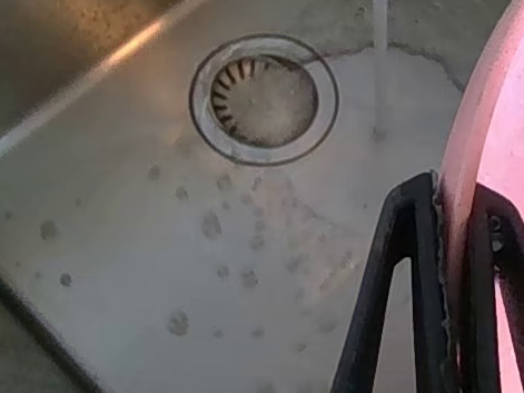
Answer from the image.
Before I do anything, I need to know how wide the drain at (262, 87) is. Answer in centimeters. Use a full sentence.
The true width of the drain at (262, 87) is 11.9 cm.

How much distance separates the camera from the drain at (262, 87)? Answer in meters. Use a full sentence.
In this image, the depth of the drain at (262, 87) is roughly 0.602 m.

